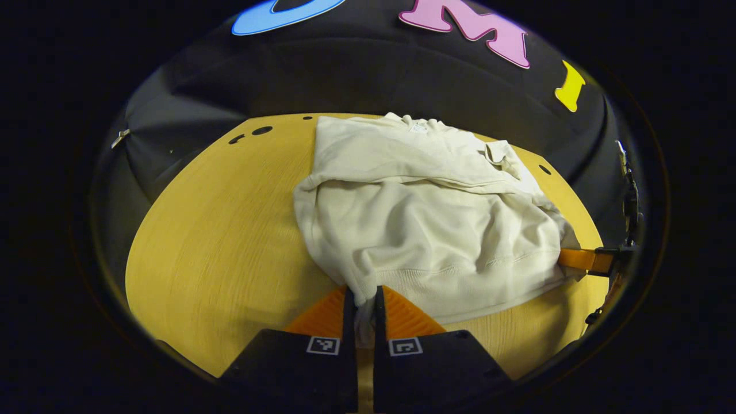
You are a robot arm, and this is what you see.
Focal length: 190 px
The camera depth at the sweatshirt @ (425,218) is 177 millimetres.
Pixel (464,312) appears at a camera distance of 118 millimetres.
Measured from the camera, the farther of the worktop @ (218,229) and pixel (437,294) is the worktop @ (218,229).
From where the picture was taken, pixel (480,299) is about 123 millimetres away.
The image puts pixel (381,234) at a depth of 169 millimetres.
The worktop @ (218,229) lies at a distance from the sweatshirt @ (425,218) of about 235 millimetres.
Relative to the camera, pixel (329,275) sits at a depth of 145 millimetres.
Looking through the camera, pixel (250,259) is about 149 millimetres away.
